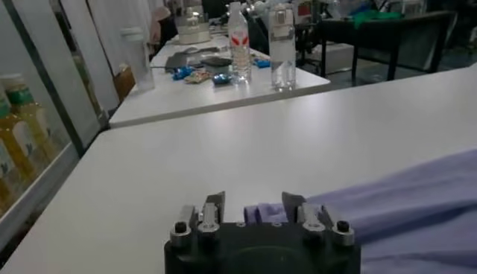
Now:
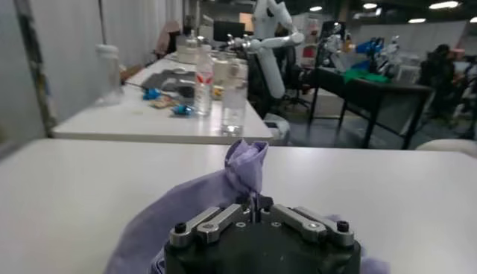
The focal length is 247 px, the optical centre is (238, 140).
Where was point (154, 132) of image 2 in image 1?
[209, 103]
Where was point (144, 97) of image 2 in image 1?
[173, 78]
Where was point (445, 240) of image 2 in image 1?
out of view
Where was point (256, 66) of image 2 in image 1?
[260, 31]
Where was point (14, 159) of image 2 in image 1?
[92, 152]
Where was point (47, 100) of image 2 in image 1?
[93, 94]
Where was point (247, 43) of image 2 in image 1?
[251, 7]
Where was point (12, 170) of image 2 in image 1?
[97, 161]
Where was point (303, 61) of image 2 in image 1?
[299, 20]
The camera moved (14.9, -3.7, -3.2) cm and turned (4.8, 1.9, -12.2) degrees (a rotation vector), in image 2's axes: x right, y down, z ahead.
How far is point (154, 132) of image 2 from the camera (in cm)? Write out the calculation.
In image 1: (209, 103)
Lens distortion: small
Without the rotation = (209, 103) rotated by (-4.8, -1.9, 12.2) degrees = (207, 118)
Parallax in x = 207 - 154 = 53 px
Pixels from centre = 207 - 238 = -31 px
Depth = (focal length * move right - pixels from centre * move ahead) / parallax = (247 * 14.9 - (-31) * (-3.2)) / 53 = (3680.3 - 99.2) / 53 = 3581.1 / 53 = 67.6 cm
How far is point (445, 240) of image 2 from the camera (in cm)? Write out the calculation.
In image 1: out of view, so can't triangulate
Depth by eye ≈ 38.2 cm
